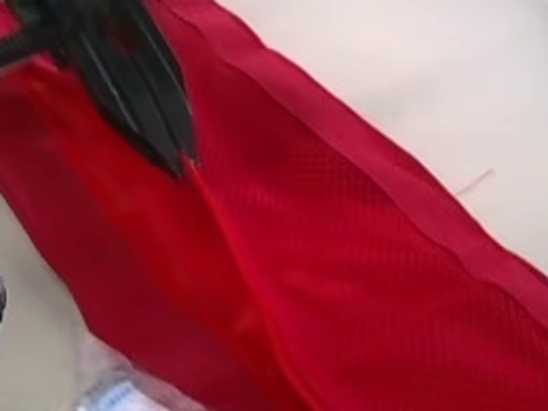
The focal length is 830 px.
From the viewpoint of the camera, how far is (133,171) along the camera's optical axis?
340 millimetres

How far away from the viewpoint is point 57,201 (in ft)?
1.07

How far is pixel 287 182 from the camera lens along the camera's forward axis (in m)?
0.36

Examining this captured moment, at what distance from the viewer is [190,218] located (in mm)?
326

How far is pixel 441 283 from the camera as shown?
329 mm

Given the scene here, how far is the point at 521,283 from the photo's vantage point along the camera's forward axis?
13.32 inches

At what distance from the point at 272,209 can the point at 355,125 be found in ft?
0.24

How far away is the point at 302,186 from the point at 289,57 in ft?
0.35

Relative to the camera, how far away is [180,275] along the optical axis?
307mm

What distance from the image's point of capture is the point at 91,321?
29.1cm

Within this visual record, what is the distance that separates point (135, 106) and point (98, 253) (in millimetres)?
62

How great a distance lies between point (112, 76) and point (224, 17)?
0.14 meters

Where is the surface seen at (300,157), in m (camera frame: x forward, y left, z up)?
(0.373, -0.011, 0.021)

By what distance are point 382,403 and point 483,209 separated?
0.419 ft

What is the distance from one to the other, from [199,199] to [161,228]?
0.02 m

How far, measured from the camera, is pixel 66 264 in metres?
0.31

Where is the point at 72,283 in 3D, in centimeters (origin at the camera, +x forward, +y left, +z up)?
(30.1, 7.5, -2.9)

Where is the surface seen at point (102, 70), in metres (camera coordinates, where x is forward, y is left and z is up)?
(0.323, 0.068, 0.053)
